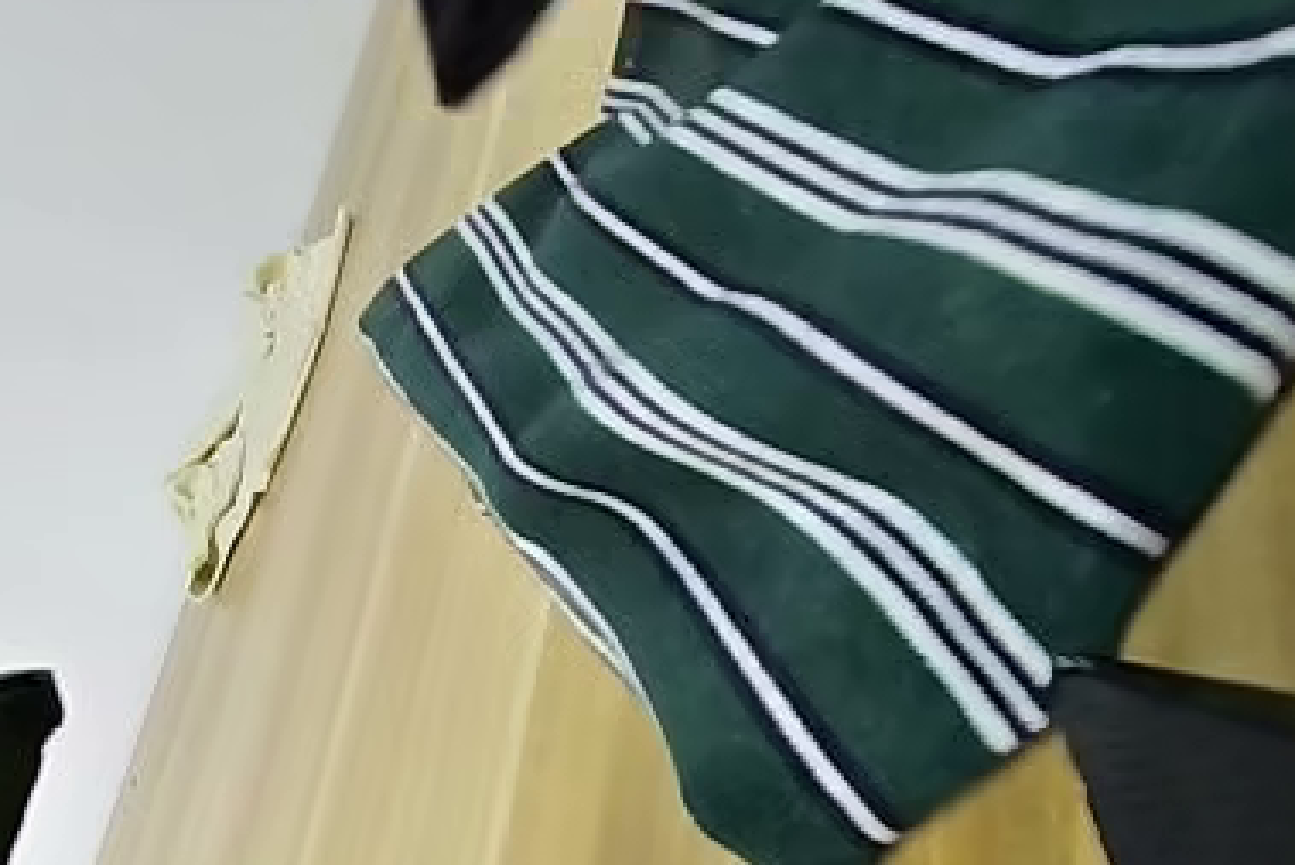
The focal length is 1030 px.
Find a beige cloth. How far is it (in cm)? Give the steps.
Location: (220, 483)
Edges: (188, 552), (321, 237)
Apparent size = sqrt((321 - 188)**2 + (552 - 237)**2) = 342 px
Actual size ~ 20.1 cm
Depth = focal length * actual size / apparent size = 1030 * 20.1 / 342 = 60.5 cm
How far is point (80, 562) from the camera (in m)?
0.627
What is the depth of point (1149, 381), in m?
0.108
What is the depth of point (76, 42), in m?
0.667
